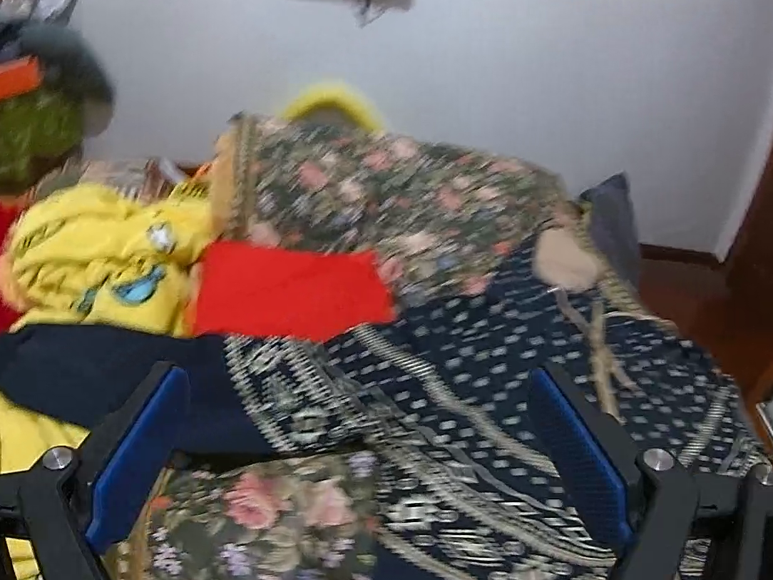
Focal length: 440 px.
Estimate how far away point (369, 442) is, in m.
0.362
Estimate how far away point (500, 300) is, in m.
0.497
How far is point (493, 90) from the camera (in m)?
1.453
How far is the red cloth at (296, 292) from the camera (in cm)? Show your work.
Physical size ≈ 23.0 cm
Endpoints: (199, 287), (391, 298)
Apparent size = √((391 − 199)² + (298 − 287)²) = 192 px
Distance = focal length × physical size / apparent size = 440 × 23.0 / 192 = 52.7 cm
